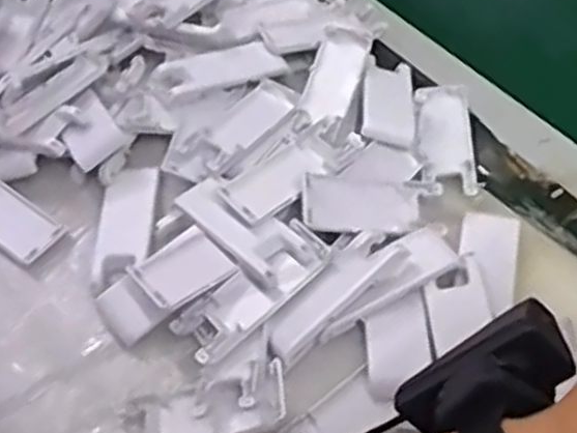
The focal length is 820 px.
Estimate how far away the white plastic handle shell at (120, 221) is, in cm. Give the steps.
Edge pixels: (124, 170), (103, 289)
Actual size ≈ 8.5 cm
Apparent size = √((124 - 103)² + (289 - 170)²) = 121 px
Depth = focal length × actual size / apparent size = 820 × 8.5 / 121 = 57.6 cm
